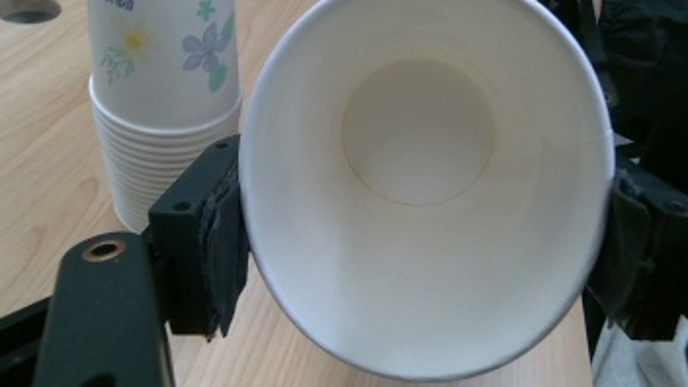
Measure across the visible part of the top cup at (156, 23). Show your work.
Physical size ≈ 5.6 cm
Edges: (91, 27), (233, 20)
Size in the image = √((233 − 91)² + (27 − 20)²) = 142 px
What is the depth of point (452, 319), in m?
0.088
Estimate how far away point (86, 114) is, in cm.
31.0
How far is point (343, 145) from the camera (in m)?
0.125
